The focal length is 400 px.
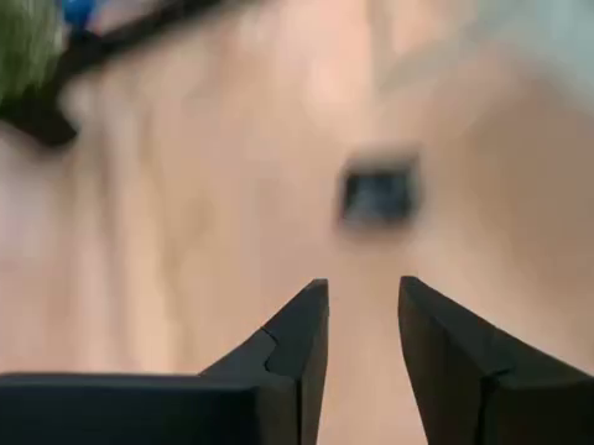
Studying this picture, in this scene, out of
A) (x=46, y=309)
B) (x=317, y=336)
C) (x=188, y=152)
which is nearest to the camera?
(x=317, y=336)

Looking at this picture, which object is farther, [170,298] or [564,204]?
[170,298]

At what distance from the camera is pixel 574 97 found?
1.133ft

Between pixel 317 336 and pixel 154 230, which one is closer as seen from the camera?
pixel 317 336

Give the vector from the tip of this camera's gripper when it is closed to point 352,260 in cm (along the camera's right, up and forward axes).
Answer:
(2.8, -1.1, 21.3)

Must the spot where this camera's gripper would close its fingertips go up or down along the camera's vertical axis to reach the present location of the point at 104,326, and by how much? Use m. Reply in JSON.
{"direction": "down", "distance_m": 0.070}

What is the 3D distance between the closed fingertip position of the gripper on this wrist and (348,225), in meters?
0.230

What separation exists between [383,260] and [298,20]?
0.372 meters

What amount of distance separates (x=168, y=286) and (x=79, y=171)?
217mm

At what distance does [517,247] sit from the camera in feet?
0.948

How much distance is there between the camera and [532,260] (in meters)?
0.281

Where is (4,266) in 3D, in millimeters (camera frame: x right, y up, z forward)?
(-299, -45, 424)

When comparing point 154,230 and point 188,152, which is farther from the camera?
point 188,152

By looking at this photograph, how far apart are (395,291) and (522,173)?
0.148 m

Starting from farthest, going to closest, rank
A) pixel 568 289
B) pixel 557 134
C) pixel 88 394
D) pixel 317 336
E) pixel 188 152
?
pixel 188 152, pixel 557 134, pixel 568 289, pixel 317 336, pixel 88 394

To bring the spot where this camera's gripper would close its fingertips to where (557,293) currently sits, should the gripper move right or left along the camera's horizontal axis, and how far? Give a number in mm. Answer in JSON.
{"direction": "right", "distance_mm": 164}

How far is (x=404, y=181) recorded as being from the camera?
34.0 cm

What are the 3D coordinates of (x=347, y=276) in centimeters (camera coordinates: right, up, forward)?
(4.0, -4.3, 31.4)

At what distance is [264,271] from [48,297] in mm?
212

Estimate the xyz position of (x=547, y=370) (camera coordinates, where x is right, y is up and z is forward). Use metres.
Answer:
(0.037, -0.022, 0.056)

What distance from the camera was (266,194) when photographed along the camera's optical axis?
1.251ft

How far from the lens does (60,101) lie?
480mm

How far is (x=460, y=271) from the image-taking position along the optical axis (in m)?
0.292

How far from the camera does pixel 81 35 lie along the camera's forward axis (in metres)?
0.541

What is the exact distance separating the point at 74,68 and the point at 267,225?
413 millimetres

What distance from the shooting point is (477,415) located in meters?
0.060

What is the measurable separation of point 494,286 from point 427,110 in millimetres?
187
